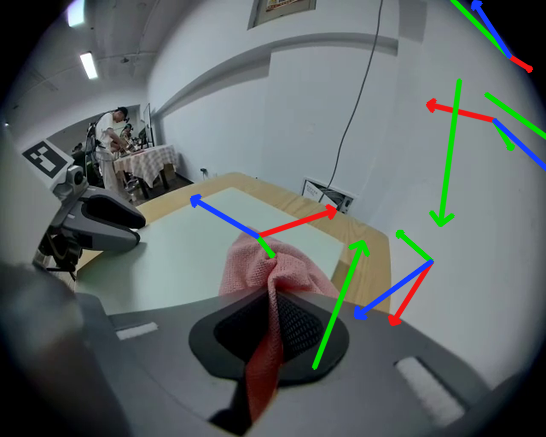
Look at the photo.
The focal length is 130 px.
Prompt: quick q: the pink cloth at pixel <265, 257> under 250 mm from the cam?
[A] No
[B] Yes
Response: [B]

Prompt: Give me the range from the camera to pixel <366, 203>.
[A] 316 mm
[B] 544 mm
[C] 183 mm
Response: [B]

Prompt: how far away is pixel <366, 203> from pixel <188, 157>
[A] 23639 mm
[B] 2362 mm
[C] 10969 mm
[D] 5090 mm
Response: [B]

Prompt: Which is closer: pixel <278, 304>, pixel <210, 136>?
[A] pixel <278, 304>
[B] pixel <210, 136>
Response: [A]

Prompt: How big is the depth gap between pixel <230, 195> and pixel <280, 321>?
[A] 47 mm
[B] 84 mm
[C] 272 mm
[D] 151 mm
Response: [D]

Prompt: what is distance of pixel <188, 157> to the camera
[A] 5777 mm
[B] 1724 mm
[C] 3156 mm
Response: [B]

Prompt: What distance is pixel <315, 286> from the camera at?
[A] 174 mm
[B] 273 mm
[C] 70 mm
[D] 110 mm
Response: [D]

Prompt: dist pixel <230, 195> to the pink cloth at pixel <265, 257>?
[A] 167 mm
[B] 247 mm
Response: [A]

